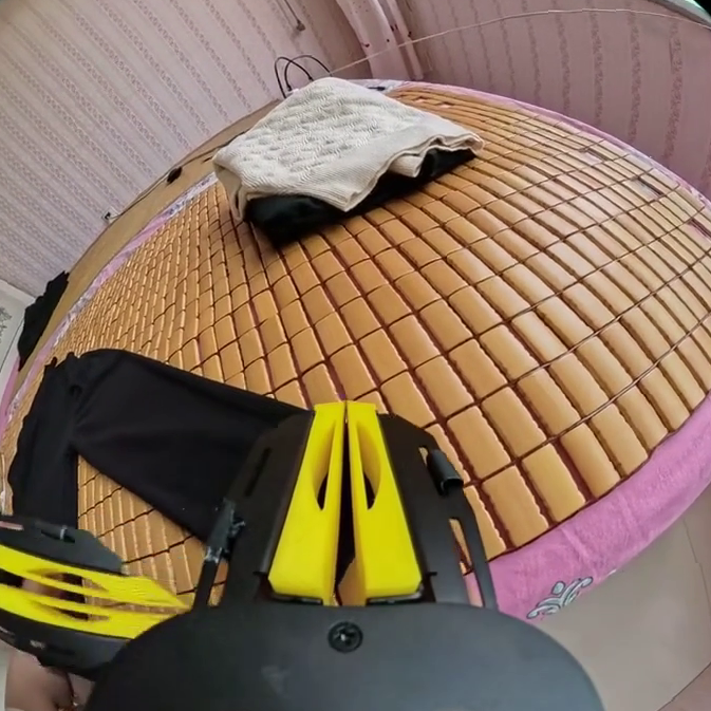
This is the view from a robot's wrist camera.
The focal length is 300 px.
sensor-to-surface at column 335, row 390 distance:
24.5 cm
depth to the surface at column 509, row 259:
25.7 cm
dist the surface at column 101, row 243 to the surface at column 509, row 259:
197.9 cm
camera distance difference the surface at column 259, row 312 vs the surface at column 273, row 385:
6.4 cm
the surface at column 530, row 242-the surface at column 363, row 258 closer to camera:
the surface at column 530, row 242
